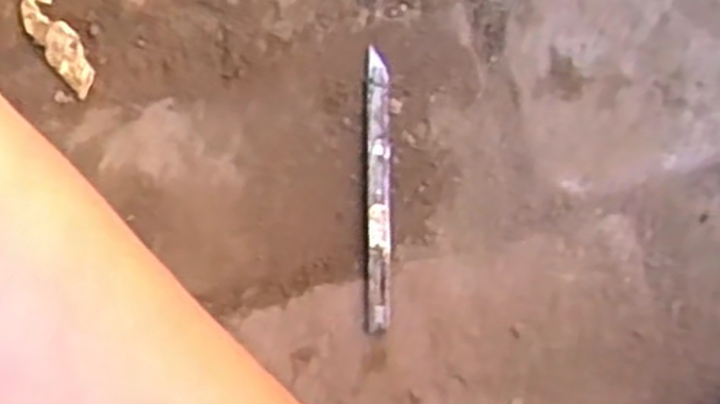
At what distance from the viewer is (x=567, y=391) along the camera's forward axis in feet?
1.57

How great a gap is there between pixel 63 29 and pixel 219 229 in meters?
0.12

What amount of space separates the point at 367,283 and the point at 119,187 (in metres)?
0.13

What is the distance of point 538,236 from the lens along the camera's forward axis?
470 mm

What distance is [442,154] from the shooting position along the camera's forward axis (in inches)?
18.07

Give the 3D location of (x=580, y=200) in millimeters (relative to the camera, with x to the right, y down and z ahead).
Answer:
(113, -1, 466)

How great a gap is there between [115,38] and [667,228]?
29.7 centimetres

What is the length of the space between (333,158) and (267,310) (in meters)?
0.09

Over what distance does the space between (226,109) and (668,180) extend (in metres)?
0.23

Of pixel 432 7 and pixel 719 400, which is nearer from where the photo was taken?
pixel 432 7

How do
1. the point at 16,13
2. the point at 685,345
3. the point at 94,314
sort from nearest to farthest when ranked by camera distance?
the point at 94,314
the point at 16,13
the point at 685,345

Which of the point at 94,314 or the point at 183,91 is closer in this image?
the point at 94,314

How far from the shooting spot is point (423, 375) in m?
0.47

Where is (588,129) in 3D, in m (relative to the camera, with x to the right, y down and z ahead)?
(0.116, -0.037, 0.459)

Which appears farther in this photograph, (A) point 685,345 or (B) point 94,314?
(A) point 685,345

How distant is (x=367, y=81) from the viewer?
17.72 inches

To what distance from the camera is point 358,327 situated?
0.47 meters

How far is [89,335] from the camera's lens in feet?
0.56

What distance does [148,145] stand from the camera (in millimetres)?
452

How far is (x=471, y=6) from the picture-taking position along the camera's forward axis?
0.45m

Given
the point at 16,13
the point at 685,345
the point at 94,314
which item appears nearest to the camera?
the point at 94,314

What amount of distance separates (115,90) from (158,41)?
0.105ft

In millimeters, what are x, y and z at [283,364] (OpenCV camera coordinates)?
(-40, 84, 472)
